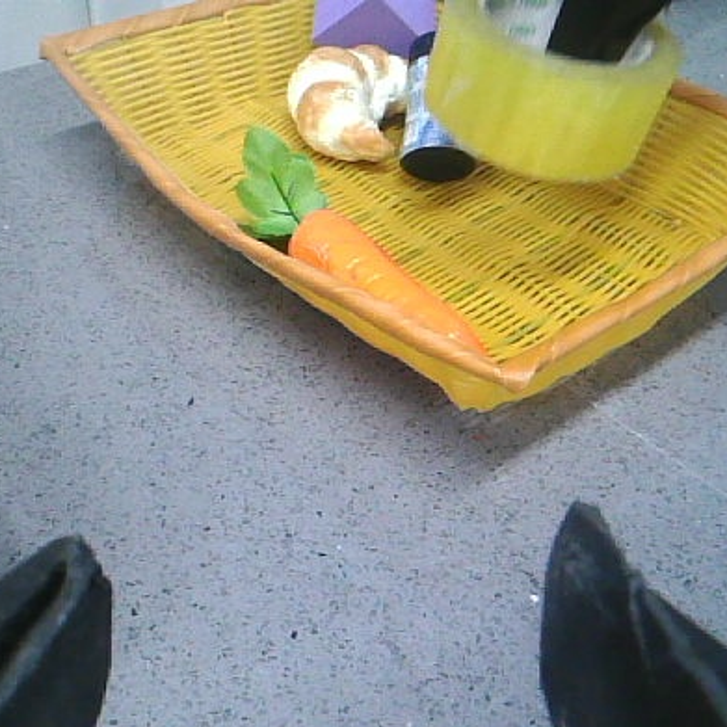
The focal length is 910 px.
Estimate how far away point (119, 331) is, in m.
0.47
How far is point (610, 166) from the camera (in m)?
0.42
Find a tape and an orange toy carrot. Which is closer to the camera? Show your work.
Tape: at (543, 116), depth: about 39.1 cm
Orange toy carrot: at (283, 199), depth: about 49.1 cm
Depths: 39.1 < 49.1
Closer: tape
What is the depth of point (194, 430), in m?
0.42
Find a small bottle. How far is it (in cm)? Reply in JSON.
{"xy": [432, 157], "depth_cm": 54.3}
